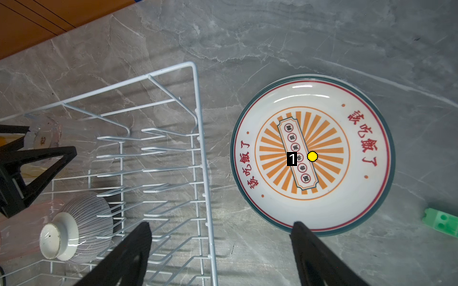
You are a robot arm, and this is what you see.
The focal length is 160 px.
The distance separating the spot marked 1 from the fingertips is 0.162 m.
